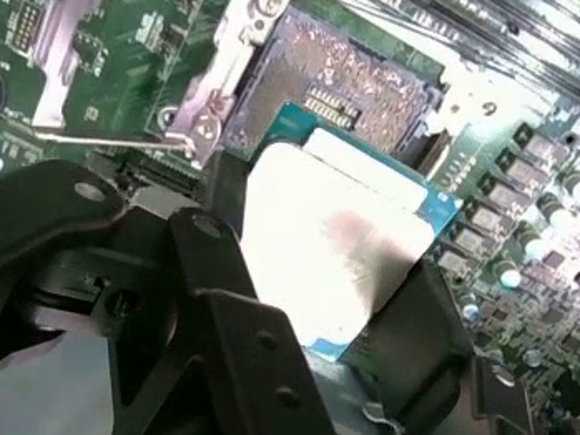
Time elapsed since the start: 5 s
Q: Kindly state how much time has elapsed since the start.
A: The elapsed time is 5 seconds.
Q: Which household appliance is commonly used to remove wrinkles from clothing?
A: A clothes iron.
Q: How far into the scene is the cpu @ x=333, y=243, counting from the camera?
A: roughly 14.8 centimetres
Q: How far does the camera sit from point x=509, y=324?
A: roughly 27.0 centimetres
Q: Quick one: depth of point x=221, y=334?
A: roughly 8.5 centimetres
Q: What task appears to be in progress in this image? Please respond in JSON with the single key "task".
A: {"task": "installing a processor into a motherboard socket or removing it"}
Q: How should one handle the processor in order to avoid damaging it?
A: It should be held by its edges, without touching the contacts on its underside.
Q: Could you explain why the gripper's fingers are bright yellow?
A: The gripper's fingers are not bright yellow; they are black.
